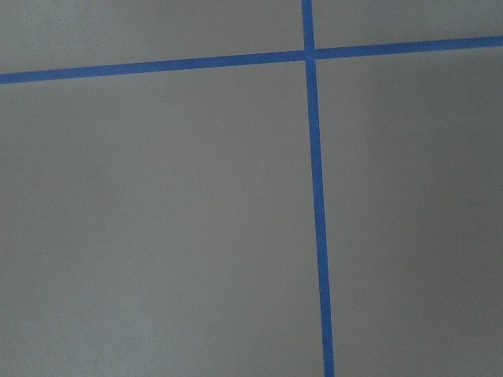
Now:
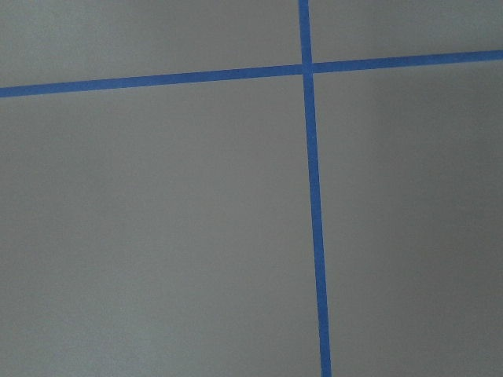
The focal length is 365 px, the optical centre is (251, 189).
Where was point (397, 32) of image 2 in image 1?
[400, 18]
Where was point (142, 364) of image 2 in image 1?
[142, 355]
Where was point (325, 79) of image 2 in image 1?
[328, 66]
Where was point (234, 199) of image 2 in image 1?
[236, 187]
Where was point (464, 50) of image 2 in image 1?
[469, 36]
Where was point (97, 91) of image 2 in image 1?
[95, 78]
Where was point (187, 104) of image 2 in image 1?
[187, 90]
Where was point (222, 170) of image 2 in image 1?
[223, 158]
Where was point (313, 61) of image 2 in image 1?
[316, 47]
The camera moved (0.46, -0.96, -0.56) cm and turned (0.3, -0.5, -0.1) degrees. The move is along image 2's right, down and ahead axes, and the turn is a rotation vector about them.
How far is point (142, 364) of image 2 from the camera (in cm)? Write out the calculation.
Match in image 1: (142, 355)
Lens distortion: small
With the camera's turn undone = (142, 355) rotated by (-0.3, 0.5, 0.1) degrees = (145, 357)
Parallax in y = 357 − 364 = -7 px, too small to triangulate
Estimated depth ≈ 37.9 cm
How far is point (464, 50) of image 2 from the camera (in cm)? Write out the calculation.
Match in image 1: (469, 36)
Lens distortion: small
With the camera's turn undone = (469, 36) rotated by (-0.3, 0.5, 0.1) degrees = (473, 38)
Parallax in y = 38 − 50 = -12 px
Pixels from centre = 38 − 189 = -151 px
Depth = (focal length × move down − pixels from centre × move ahead) / parallax = (365 × (-0.96) − (-151) × (-0.56)) / (-12) = (-350.4 − 84.56) / (-12) = -434.96 / (-12) = 36.2 cm
